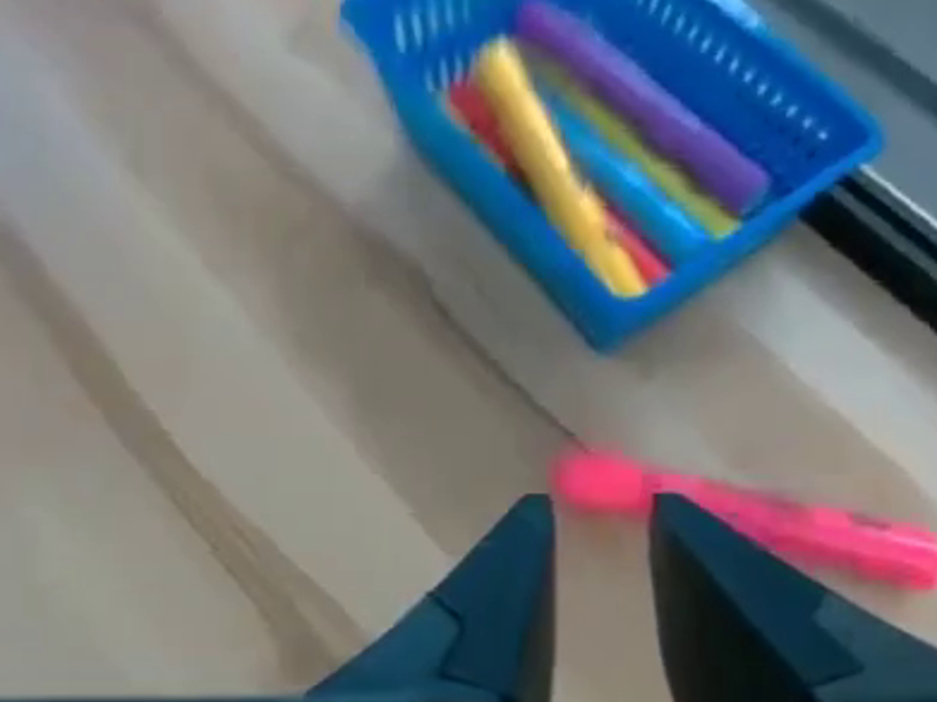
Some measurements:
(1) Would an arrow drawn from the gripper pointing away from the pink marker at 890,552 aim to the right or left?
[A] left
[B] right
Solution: A
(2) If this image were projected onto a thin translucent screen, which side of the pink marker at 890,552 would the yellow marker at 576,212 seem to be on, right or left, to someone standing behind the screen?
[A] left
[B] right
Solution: B
